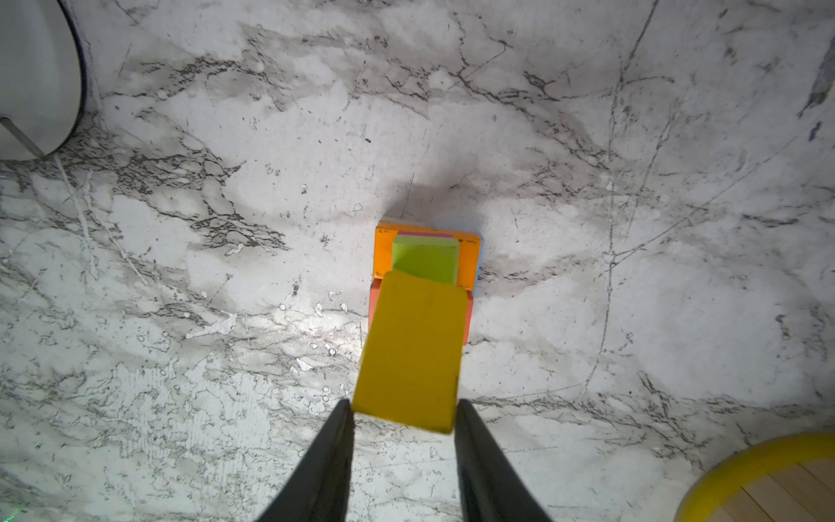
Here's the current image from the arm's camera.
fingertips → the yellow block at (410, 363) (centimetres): 1.9
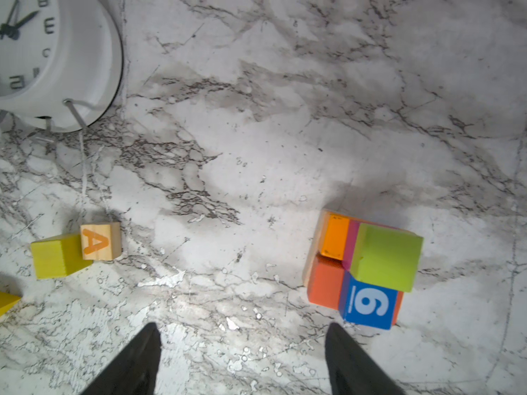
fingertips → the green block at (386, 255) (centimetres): 9.1
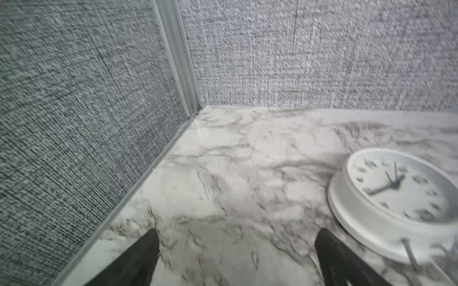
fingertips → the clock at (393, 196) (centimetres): 18.5
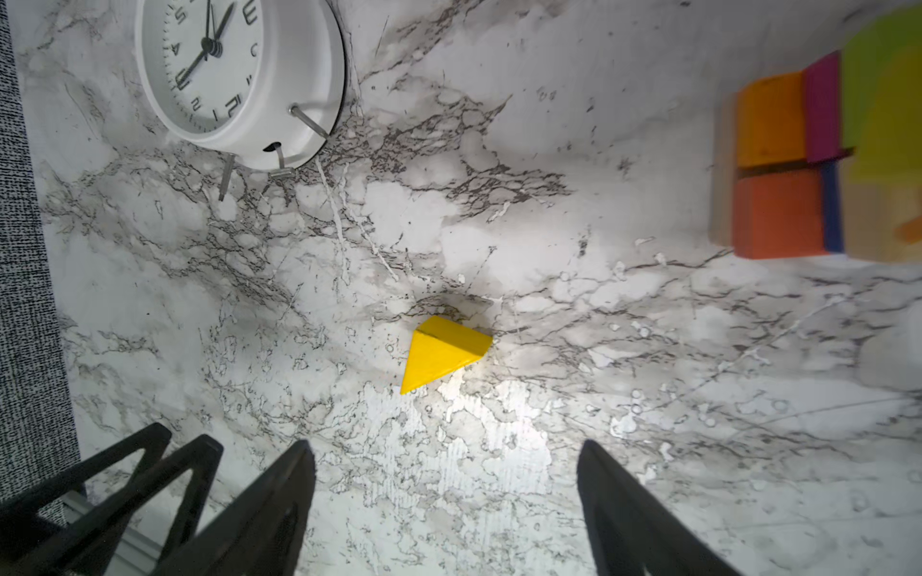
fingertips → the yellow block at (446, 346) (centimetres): 8.2
